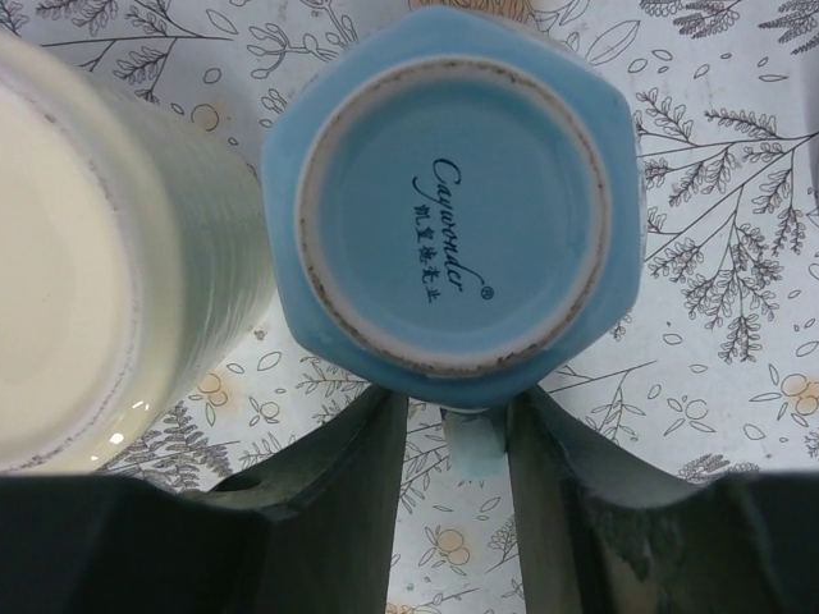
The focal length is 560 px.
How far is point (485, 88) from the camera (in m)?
0.09
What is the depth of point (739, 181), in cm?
18.9
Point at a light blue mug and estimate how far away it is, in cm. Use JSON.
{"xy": [453, 195], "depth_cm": 9.1}
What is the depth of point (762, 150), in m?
0.19
